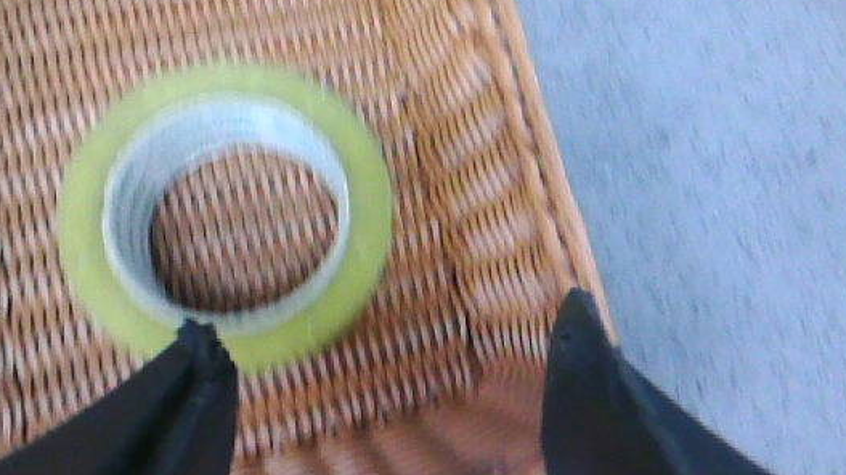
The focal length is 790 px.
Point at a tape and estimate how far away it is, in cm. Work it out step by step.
Position in the image: (191, 116)
Edges: (63, 189), (389, 240)
Span in the image = √((389 − 63)² + (240 − 189)²) = 330 px
Physical span ≈ 11.0 cm
Depth = focal length × physical span / span in the image = 790 × 11.0 / 330 = 26.3 cm
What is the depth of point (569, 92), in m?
0.352
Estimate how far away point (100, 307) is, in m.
0.256
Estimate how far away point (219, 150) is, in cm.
32.0
